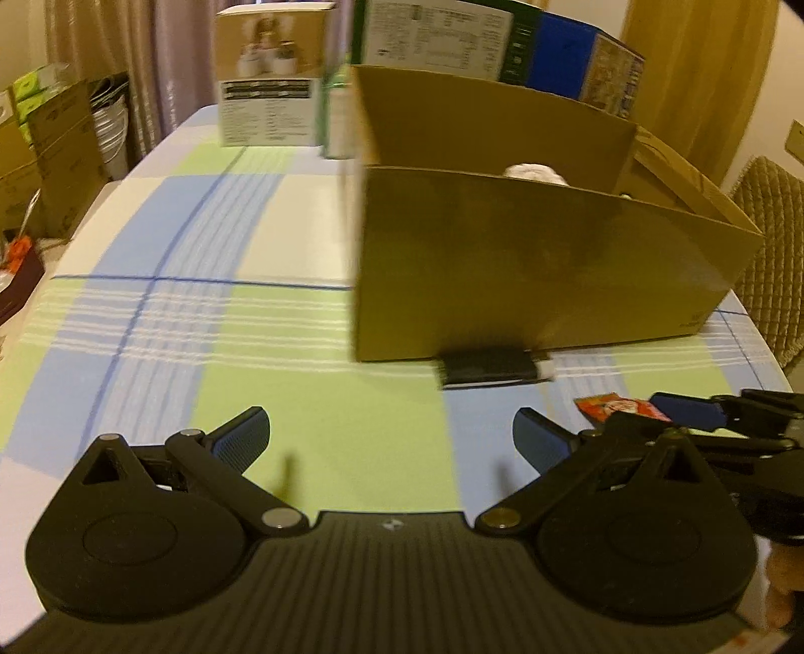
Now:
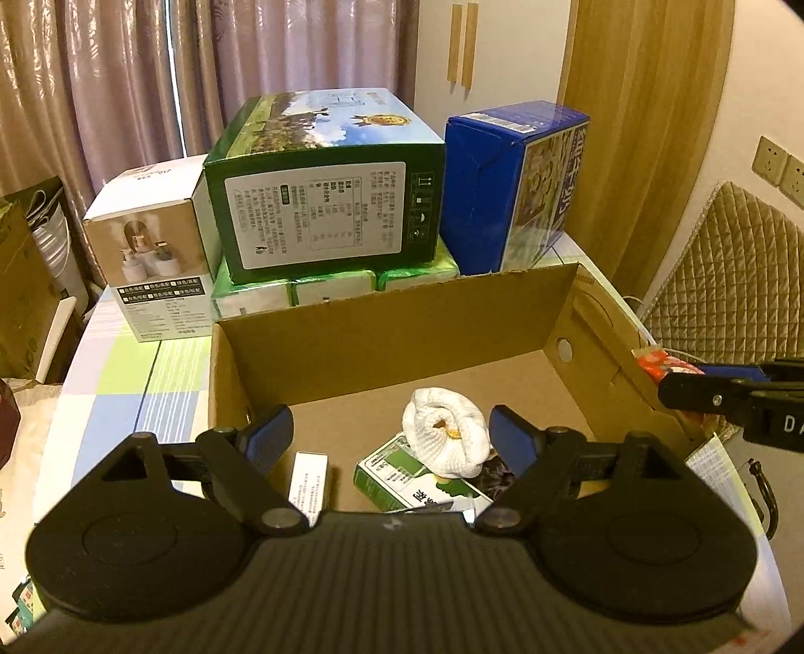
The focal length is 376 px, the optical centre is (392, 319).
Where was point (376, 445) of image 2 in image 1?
hidden
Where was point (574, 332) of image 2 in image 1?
[635, 182]
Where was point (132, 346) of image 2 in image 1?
[214, 149]
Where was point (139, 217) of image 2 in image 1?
[276, 16]
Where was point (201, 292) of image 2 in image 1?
[306, 96]
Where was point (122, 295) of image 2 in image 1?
[227, 89]
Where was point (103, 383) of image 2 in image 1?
[177, 169]
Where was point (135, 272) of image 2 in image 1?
[250, 67]
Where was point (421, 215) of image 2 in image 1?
[518, 57]
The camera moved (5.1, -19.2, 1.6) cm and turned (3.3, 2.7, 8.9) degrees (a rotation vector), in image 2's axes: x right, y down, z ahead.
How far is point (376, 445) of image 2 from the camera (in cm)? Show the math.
In image 1: hidden, so can't triangulate
Depth ≈ 33.3 cm
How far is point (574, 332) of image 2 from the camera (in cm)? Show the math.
In image 1: (635, 182)
Lens distortion: too large to triangulate
Depth ≈ 35.6 cm
